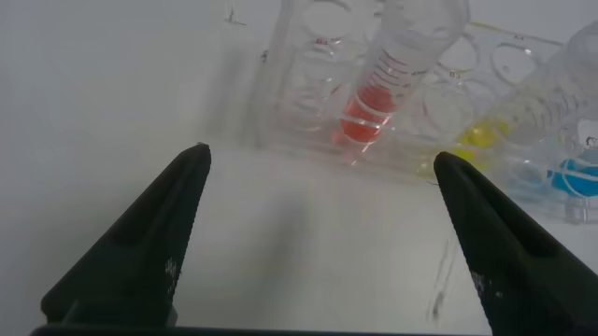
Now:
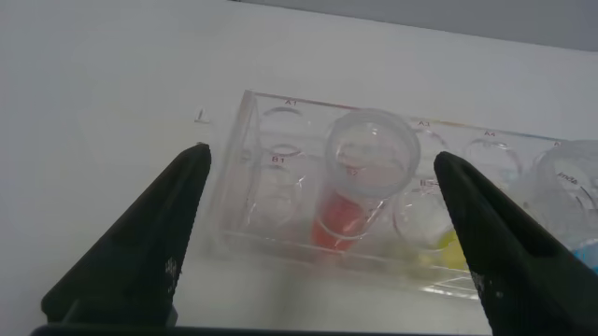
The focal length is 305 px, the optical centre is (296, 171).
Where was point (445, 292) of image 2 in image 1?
hidden
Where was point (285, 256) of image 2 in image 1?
[311, 148]
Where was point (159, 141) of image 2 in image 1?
[193, 37]
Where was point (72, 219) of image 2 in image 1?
[114, 103]
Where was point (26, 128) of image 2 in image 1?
[60, 14]
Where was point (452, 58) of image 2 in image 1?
out of view
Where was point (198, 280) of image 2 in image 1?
[233, 162]
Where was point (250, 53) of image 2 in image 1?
out of view
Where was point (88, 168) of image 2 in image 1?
[125, 57]
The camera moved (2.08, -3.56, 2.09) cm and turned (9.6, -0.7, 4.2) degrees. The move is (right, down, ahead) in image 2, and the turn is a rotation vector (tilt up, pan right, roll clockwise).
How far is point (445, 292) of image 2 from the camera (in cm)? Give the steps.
Match in image 1: hidden, so can't triangulate
Estimated depth ≈ 18.9 cm
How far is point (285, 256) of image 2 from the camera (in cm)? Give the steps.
Match in image 1: (311, 148)
Lens distortion: small
With the camera's turn undone = (311, 148) rotated by (-9.6, 0.7, -4.2) degrees = (315, 198)
Disparity in y = 198 - 256 = -58 px
Pixels from centre = 198 - 171 = 27 px
Depth = (focal length · move down - pixels from centre · move ahead) / disparity = (305 · (-3.56) - 27 · 2.09) / (-58) = (-1085.8 - 56.43) / (-58) = -1142.23 / (-58) = 19.7 cm
